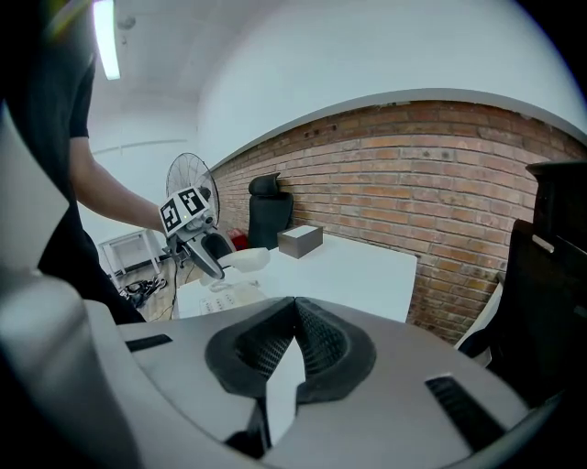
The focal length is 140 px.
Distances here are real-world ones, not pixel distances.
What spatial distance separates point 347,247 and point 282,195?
55.7cm

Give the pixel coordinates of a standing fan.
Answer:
(187,182)

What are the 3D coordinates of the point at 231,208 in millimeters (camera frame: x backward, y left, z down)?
(-1936, 922, -308)

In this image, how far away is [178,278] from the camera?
1.60 meters

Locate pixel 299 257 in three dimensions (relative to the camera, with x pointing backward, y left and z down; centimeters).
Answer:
(-60.9, -2.4, 12.8)

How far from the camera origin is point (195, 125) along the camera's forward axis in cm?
204.0

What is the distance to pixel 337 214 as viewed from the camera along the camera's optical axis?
31.79 inches

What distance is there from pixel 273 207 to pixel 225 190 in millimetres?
1395

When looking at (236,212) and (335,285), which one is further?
(236,212)

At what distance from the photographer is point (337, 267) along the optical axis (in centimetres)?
51.9

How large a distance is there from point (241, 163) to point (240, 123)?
0.47m

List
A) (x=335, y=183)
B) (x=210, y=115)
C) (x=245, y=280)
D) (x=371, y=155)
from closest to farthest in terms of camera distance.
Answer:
(x=245, y=280) → (x=371, y=155) → (x=335, y=183) → (x=210, y=115)

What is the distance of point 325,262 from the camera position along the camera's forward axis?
0.56m

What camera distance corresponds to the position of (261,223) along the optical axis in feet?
3.64

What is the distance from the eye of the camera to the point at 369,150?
0.58m

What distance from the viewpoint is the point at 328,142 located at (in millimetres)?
713

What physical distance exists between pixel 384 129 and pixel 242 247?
1703mm

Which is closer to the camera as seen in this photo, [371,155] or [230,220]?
[371,155]
